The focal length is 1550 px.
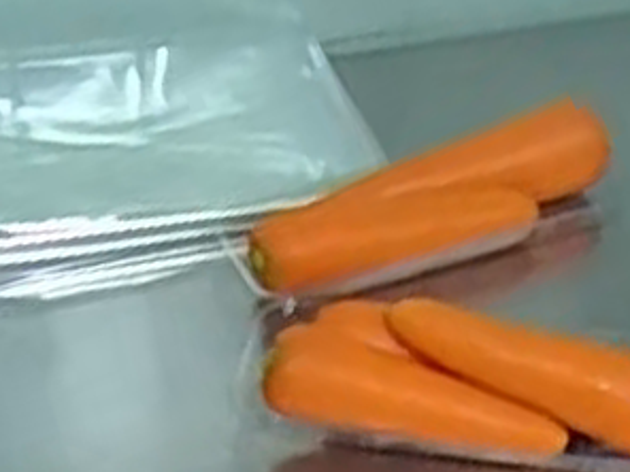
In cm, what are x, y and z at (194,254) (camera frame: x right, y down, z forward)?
(-7.1, 1.1, 91.4)

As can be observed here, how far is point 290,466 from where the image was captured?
2.553 feet

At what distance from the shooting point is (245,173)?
37.41 inches

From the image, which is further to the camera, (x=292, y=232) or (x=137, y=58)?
(x=137, y=58)

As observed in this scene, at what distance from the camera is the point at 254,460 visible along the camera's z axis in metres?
0.794

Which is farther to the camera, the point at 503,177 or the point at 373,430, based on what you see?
the point at 503,177

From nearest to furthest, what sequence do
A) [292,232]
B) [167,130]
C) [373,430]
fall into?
[373,430] < [292,232] < [167,130]

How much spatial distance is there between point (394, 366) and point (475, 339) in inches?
1.60

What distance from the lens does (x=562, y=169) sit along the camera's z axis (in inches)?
36.70

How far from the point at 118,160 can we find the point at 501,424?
337 mm

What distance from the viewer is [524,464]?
75.5 cm

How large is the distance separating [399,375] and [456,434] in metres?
0.039

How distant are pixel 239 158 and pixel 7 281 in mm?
167

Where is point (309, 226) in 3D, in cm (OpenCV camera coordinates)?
(-0.3, -0.5, 85.7)

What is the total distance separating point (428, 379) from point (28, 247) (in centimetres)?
26.8

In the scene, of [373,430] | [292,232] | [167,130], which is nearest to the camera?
[373,430]

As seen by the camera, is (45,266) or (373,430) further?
(45,266)

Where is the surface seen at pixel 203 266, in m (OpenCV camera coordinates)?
(-0.066, 0.018, 0.920)

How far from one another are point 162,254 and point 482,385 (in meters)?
0.243

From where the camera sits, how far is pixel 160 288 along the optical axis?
918 mm

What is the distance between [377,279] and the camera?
2.816ft

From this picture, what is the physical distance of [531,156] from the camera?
3.016 feet

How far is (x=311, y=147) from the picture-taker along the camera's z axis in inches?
39.49
